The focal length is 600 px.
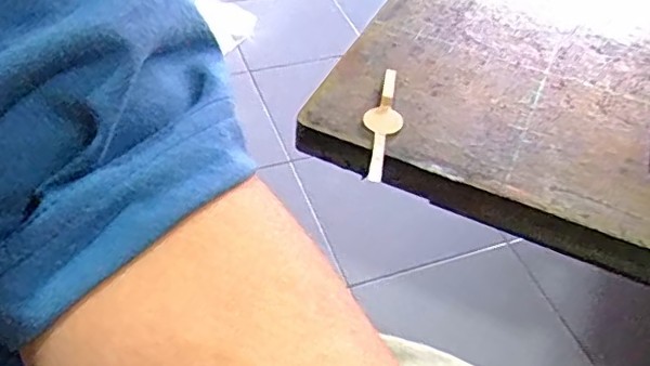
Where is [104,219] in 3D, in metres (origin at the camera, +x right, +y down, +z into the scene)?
(-0.050, 0.008, 0.138)

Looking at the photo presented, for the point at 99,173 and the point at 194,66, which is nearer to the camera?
the point at 99,173

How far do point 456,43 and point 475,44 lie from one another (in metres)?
0.01

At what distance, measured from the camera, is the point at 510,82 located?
31.5cm

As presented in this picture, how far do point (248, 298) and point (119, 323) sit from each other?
2.8 centimetres

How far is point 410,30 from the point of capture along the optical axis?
1.126 feet

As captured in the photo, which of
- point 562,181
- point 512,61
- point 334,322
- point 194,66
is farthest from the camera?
point 512,61

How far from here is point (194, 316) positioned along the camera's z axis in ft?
0.43

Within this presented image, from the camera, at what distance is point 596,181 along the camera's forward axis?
0.27 meters

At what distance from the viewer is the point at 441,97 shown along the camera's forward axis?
29.9 cm

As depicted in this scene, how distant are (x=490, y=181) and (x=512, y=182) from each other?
1.0cm

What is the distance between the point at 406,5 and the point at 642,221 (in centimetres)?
18.2

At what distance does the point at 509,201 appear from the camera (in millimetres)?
254

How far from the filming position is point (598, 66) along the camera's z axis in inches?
13.10

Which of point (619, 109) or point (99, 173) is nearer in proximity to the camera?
point (99, 173)

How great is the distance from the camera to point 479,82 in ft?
1.02

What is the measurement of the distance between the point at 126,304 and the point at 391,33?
0.804ft

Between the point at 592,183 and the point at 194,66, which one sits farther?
the point at 592,183

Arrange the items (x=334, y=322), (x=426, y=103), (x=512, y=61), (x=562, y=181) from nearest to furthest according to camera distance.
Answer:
1. (x=334, y=322)
2. (x=562, y=181)
3. (x=426, y=103)
4. (x=512, y=61)

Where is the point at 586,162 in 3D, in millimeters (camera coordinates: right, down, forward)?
(119, -9, 274)

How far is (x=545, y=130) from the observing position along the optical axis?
0.29 metres

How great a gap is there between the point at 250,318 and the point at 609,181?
0.20 meters

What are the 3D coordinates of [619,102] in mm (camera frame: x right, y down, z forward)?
(149, -41, 305)
